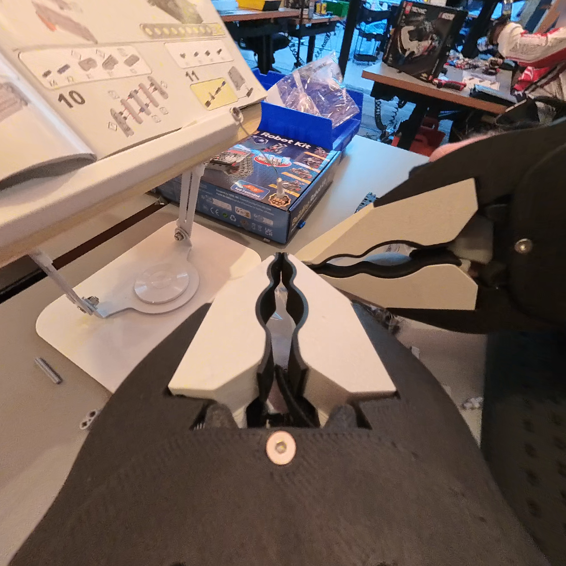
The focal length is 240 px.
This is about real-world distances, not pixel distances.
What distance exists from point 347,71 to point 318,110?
4.69m

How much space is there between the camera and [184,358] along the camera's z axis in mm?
73

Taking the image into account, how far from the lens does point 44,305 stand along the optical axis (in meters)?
0.27

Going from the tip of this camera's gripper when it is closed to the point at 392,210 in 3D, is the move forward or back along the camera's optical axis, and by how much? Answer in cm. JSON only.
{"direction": "back", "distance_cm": 3.7}

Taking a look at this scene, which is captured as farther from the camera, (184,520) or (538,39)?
(538,39)

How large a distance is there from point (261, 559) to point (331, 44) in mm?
5604

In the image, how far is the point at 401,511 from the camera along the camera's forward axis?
0.04 m

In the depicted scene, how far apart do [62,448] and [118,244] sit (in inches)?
9.52

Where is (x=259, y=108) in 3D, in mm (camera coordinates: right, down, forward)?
(-24, -182, 249)

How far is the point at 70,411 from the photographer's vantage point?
211 mm

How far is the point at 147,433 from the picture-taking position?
0.180ft

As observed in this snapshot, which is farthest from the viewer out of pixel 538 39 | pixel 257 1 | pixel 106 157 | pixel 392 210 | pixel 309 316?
pixel 257 1

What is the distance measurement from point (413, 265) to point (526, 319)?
0.178 ft

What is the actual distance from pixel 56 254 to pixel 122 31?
28.3 centimetres

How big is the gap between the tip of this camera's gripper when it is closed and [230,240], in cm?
22.3

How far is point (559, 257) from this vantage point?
3.77 inches

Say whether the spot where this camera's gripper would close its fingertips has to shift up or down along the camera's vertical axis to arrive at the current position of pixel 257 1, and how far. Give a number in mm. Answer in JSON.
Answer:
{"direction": "up", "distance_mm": 2257}

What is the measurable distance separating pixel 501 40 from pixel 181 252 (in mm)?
2010

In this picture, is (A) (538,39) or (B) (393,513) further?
(A) (538,39)

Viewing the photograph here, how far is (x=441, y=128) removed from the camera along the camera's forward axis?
2.37 metres

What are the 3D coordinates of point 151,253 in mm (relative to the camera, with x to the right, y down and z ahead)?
(-179, -41, 325)

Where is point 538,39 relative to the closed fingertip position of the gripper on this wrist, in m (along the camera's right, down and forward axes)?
(1.222, -1.149, 0.984)

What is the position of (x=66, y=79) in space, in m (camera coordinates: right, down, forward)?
(-0.121, -0.113, 0.132)

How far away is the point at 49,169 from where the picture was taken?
0.392ft

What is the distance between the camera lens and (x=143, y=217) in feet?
1.24

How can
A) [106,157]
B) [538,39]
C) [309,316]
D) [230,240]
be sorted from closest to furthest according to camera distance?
[309,316] → [106,157] → [230,240] → [538,39]

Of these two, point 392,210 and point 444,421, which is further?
point 392,210
